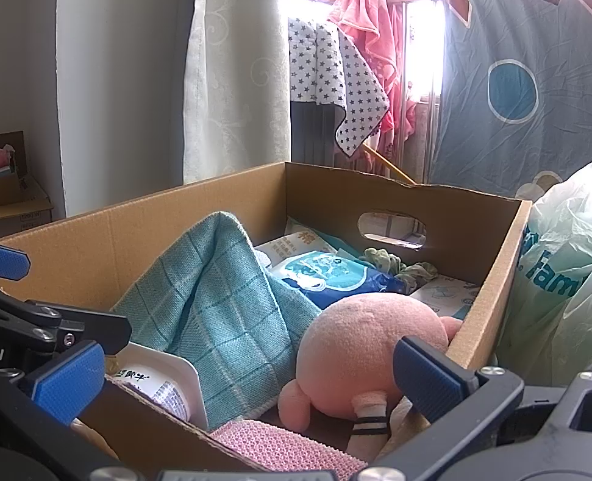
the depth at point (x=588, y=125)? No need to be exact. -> About 1.2m from the camera.
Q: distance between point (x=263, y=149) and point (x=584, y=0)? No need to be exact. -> Approximately 1.2m.
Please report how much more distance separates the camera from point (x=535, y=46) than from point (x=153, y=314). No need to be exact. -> My estimate is 1.0m.
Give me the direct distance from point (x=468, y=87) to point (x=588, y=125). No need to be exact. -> My estimate is 0.5m.
